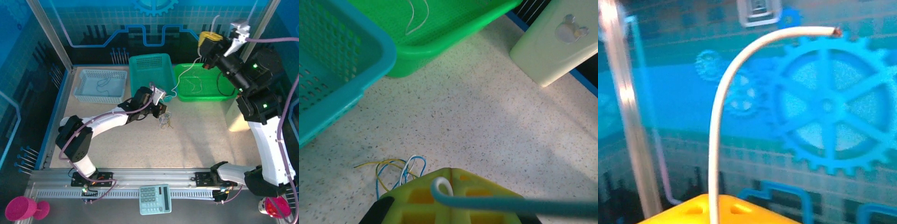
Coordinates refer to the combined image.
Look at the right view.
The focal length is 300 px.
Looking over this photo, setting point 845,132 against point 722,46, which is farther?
point 722,46

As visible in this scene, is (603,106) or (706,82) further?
(603,106)

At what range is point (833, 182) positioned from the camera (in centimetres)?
65.1

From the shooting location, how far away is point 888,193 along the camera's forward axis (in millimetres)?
596

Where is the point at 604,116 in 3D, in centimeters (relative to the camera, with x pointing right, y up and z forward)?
(-42.9, -1.5, 85.8)

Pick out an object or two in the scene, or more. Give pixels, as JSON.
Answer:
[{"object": "white cable", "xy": [712, 142]}]

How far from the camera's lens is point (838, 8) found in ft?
1.78

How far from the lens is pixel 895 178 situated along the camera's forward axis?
1.909ft

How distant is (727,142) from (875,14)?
0.44 meters

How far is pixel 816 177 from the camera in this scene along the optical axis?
66.8cm

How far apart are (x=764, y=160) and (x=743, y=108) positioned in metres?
0.13

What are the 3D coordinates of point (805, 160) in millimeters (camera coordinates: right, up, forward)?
(123, -104, 670)

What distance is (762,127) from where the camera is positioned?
70.5 centimetres

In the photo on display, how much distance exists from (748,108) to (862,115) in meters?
0.25

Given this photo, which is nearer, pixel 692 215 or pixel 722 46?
pixel 692 215

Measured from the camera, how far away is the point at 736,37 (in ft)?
2.20

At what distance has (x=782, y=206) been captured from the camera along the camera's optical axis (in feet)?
2.42

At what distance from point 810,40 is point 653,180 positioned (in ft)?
2.30
